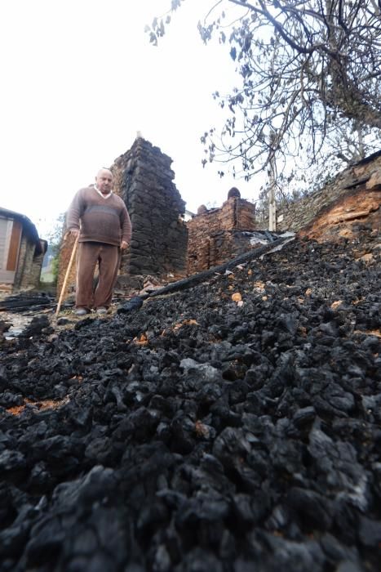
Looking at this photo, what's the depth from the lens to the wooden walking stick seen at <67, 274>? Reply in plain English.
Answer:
Along the camera's viewing axis, the wooden walking stick seen at <67, 274> is 409.5 centimeters out.
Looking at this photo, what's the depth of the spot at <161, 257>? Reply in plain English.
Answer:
Along the camera's viewing axis, the spot at <161, 257> is 603.3 centimeters out.
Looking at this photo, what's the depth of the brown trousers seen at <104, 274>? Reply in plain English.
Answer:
Along the camera's viewing axis, the brown trousers seen at <104, 274> is 399.4 centimeters out.
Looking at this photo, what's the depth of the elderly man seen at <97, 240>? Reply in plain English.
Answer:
Along the camera's viewing axis, the elderly man seen at <97, 240> is 391.0 centimeters out.
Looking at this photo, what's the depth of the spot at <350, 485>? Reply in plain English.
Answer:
Along the camera's viewing axis, the spot at <350, 485> is 116.8 centimeters out.
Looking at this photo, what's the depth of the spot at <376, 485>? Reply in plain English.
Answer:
Along the camera's viewing axis, the spot at <376, 485> is 116.7 centimeters out.
